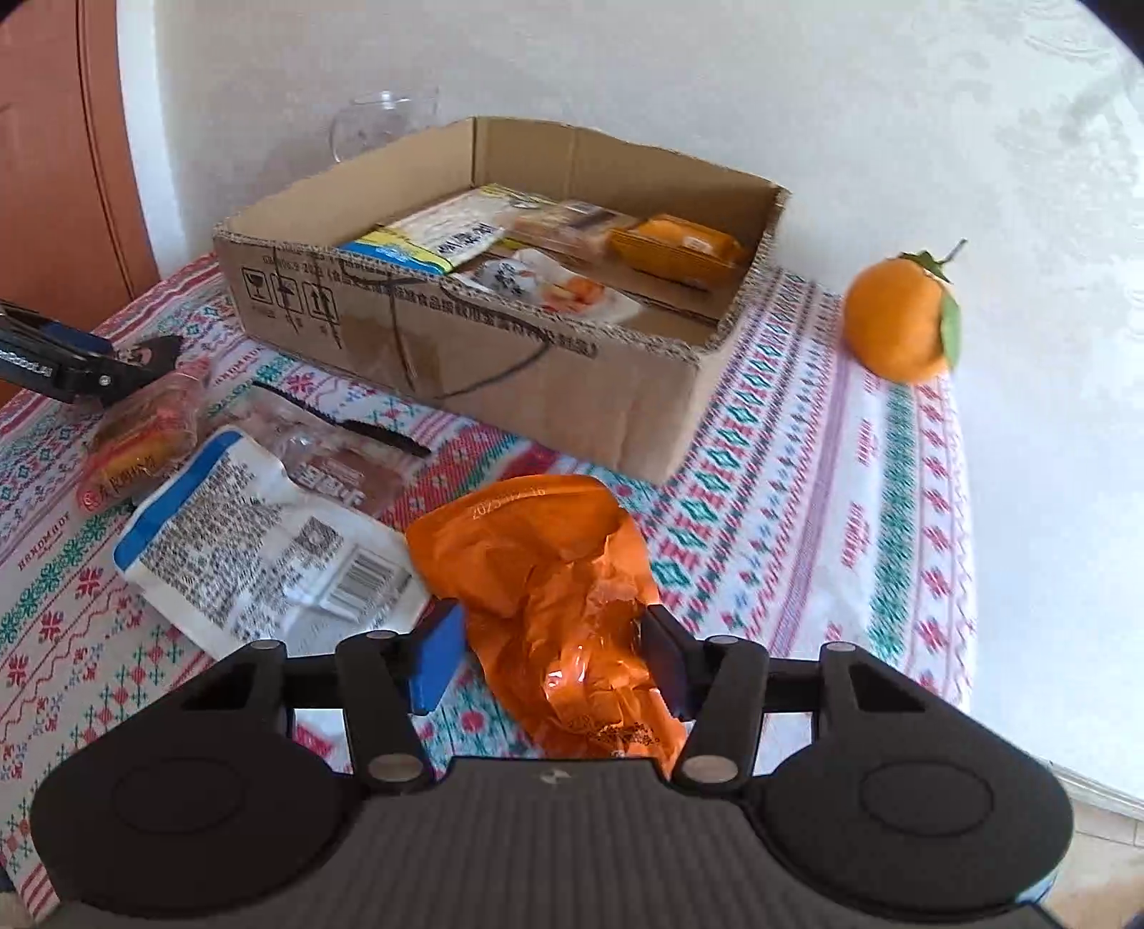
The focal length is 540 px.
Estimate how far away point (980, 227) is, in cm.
26.1
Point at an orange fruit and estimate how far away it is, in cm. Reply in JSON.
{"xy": [899, 311], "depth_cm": 26.1}
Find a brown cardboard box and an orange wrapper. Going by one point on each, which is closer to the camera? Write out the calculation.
Brown cardboard box: at (609, 394), depth ≈ 17.7 cm
Orange wrapper: at (545, 566), depth ≈ 14.6 cm
Compare the depths: 14.6 < 17.7
Closer: orange wrapper
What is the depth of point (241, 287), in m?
0.224
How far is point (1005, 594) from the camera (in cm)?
43.0
